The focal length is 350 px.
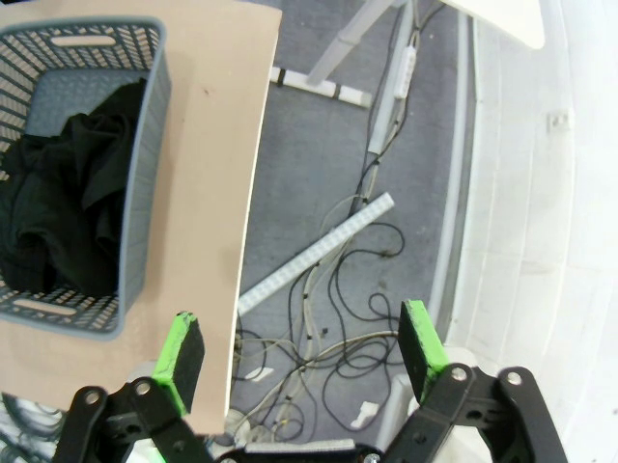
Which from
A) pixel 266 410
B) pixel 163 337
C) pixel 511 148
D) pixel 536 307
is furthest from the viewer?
pixel 266 410

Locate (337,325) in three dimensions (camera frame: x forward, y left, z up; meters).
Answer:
(1.410, -0.114, -0.348)

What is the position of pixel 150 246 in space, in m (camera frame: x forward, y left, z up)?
(0.396, 0.192, -0.007)

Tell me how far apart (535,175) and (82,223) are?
4.351ft

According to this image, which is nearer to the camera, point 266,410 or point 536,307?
point 536,307

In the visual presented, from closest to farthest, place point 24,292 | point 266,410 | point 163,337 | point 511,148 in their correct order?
point 24,292, point 163,337, point 511,148, point 266,410

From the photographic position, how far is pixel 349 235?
1368 millimetres

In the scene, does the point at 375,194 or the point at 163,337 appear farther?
the point at 375,194

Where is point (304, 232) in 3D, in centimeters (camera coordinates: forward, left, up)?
(136.2, 1.9, 2.9)

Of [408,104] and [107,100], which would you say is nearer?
[107,100]

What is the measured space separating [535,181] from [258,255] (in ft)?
3.526

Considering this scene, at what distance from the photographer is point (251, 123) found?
0.410 meters

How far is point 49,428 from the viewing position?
0.492m

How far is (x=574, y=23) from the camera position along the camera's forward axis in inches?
32.67

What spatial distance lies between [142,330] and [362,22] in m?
0.836

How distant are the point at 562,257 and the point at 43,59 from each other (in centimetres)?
134.3

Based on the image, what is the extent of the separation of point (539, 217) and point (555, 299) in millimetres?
297

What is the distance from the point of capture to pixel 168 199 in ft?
1.301

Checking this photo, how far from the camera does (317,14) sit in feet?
4.267

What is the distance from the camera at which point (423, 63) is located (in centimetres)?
142.2

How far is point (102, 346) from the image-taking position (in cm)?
38.9

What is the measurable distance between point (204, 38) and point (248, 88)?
0.309 feet

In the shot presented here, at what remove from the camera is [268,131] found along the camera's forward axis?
4.254ft
